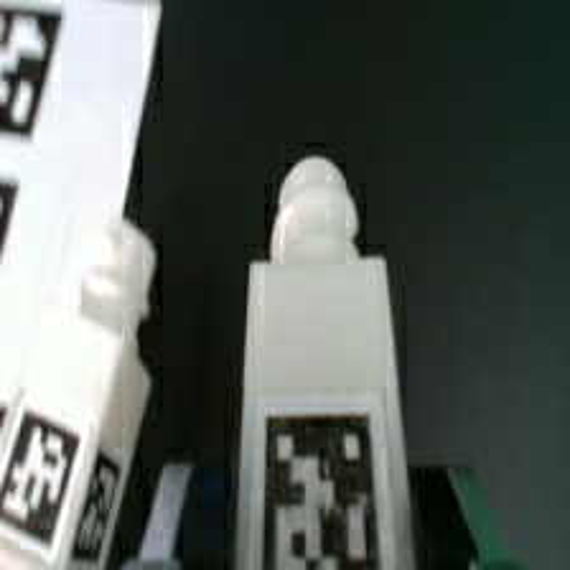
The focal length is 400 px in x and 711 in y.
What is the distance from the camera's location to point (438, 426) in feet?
0.511

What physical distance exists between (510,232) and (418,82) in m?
0.056

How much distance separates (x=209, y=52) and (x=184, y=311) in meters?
0.076

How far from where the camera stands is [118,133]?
0.182m

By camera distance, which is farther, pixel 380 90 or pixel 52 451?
pixel 380 90

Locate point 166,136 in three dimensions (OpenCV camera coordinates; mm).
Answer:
(-56, -37, 183)

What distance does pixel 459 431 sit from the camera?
155 mm

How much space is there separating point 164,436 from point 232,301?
3.9 cm

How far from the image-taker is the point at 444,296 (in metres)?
0.167

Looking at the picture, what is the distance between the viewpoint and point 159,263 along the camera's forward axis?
0.553 feet

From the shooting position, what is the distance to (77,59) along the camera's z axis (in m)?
0.190

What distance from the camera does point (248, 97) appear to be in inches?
7.43

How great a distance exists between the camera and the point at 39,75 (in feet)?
0.615

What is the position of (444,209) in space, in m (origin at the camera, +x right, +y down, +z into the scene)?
(0.068, -0.017, 0.177)

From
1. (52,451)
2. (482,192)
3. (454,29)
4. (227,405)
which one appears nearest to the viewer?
(52,451)

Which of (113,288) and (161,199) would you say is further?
(161,199)

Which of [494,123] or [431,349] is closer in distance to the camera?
[431,349]

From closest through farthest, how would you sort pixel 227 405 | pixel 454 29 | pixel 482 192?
1. pixel 227 405
2. pixel 482 192
3. pixel 454 29

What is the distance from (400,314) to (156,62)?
13.0 centimetres

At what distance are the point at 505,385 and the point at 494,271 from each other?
0.092 feet

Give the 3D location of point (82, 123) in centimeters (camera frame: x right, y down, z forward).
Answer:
(-9.3, -4.0, 18.2)

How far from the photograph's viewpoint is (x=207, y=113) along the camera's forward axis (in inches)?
7.33

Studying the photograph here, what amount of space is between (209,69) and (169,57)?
0.020 meters
